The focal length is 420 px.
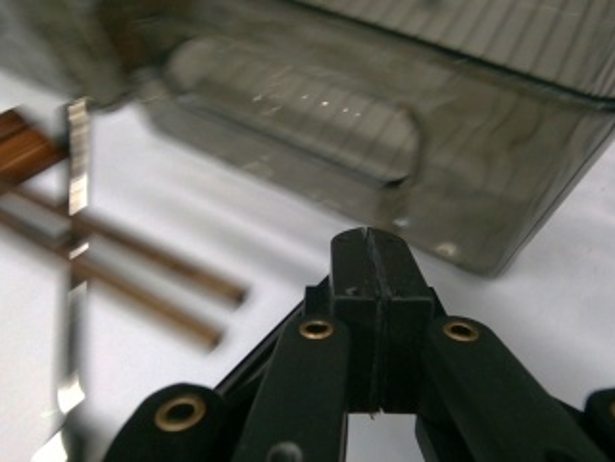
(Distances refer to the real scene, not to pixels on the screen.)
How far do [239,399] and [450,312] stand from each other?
83 mm

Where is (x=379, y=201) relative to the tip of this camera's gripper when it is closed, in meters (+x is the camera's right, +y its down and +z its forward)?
(0.008, -0.017, 0.010)

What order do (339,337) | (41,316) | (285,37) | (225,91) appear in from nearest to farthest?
1. (339,337)
2. (285,37)
3. (225,91)
4. (41,316)

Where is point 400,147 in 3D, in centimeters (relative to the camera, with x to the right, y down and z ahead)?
(3.5, -3.1, 15.6)

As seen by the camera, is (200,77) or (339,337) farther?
(200,77)

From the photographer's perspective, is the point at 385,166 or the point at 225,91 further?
the point at 385,166

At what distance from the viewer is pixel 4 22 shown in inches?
6.28

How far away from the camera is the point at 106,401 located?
125mm

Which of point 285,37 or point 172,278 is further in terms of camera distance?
point 172,278

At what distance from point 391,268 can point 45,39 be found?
0.157 meters

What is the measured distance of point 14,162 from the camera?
0.165 metres

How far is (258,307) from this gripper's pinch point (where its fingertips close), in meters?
0.040

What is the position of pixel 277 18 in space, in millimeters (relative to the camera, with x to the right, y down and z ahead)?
(-6, -44, 87)

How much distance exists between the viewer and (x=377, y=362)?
76 mm

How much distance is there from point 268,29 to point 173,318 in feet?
0.287

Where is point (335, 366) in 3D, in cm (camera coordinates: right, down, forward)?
(0.4, 2.0, 6.1)

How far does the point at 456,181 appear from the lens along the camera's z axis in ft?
0.322

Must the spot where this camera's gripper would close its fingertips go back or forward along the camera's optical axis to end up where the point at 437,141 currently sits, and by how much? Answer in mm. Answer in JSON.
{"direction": "back", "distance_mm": 21}

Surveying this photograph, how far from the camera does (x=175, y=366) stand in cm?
12.8

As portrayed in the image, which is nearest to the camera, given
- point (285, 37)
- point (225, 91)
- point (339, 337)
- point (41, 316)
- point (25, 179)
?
point (339, 337)

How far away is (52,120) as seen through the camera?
18.6 cm

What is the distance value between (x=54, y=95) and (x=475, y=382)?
0.210 meters

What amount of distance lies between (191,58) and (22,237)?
100mm

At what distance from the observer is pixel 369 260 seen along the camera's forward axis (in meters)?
0.087

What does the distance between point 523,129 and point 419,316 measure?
0.040 meters

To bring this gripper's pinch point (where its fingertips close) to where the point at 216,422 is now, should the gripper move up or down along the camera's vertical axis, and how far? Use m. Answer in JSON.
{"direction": "down", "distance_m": 0.017}

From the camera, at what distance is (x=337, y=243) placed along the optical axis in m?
0.094
